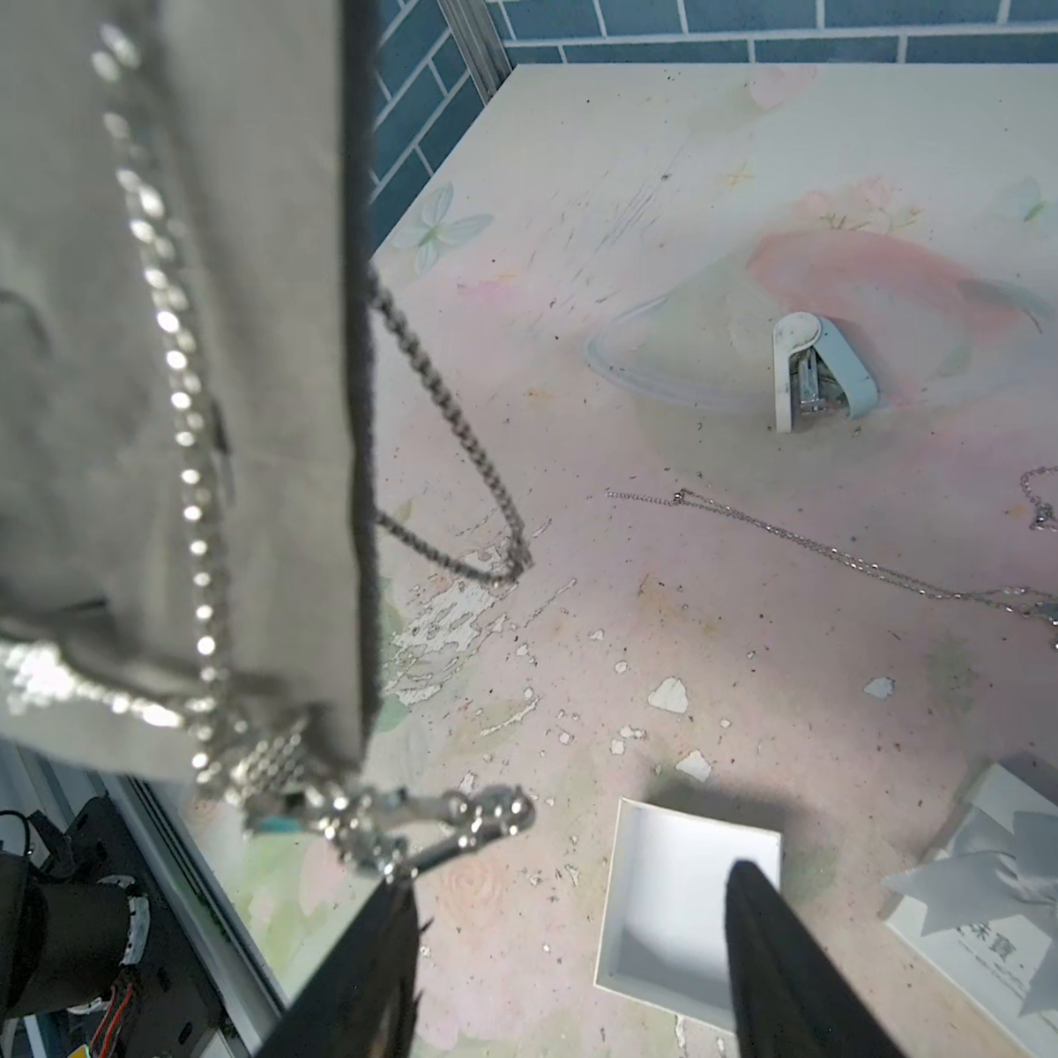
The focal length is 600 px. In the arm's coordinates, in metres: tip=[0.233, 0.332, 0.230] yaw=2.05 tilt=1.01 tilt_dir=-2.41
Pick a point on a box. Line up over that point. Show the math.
Box: at (690, 907)
Where the gripper would land: (737, 895)
Gap right in the image ≈ -0.022 m
Gap up in the image ≈ -0.005 m
Image right, in the arm's axes = (cos(yaw), sin(yaw)) = (cos(2.05), sin(2.05)) = (-0.461, 0.887)
Image up, in the arm's axes = (-sin(yaw), cos(yaw)) = (-0.887, -0.461)
Move = gap right × image right + gap up × image up = -0.022 × (-0.461, 0.887) + (-0.005) × (-0.887, -0.461) = (0.015, -0.017) m
New position = tip + move = (0.233, 0.332) + (0.015, -0.017) = (0.248, 0.315) m
Length of the move = √(0.015² + (-0.017)²) = 0.023 m
Lined up already (within 0.02 m)? 0.023 ≥ 0.02, so no
